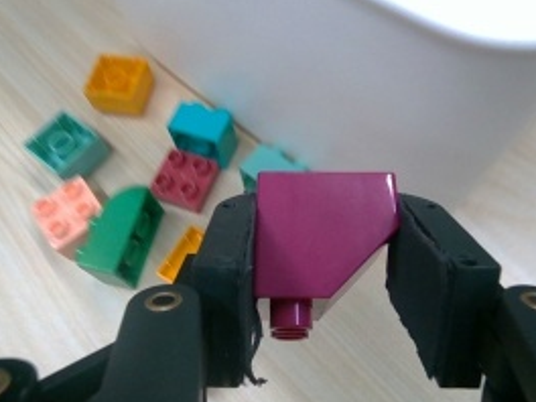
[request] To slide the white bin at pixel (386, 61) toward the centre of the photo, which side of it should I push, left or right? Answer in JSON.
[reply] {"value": "right"}
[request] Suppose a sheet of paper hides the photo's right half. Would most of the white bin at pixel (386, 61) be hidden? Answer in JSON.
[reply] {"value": "yes"}
